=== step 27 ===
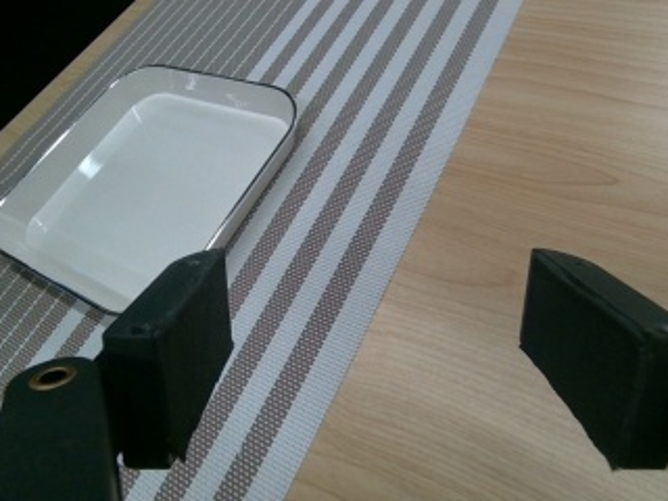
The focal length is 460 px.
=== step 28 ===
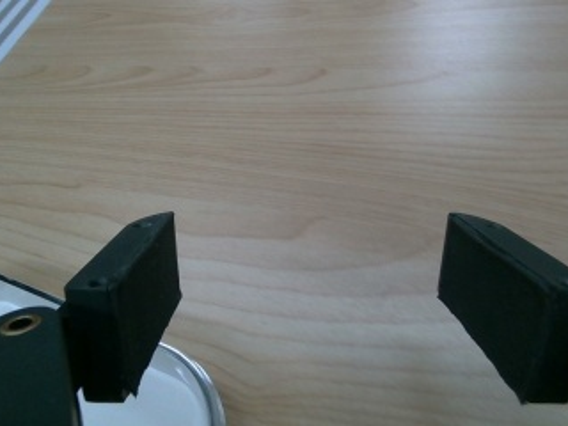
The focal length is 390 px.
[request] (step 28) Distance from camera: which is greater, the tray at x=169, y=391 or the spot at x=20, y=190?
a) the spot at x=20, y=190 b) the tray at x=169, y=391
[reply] a
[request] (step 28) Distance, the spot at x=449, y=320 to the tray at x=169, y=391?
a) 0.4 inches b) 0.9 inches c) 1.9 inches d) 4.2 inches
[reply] d
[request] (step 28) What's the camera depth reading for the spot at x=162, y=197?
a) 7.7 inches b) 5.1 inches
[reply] a
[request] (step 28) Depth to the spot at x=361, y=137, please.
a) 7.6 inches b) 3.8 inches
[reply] a
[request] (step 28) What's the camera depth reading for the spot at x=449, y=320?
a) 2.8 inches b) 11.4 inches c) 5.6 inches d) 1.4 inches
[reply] c
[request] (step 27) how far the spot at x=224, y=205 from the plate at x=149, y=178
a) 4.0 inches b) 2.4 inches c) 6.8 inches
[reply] b
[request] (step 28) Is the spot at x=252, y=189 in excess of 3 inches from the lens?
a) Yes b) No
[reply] a
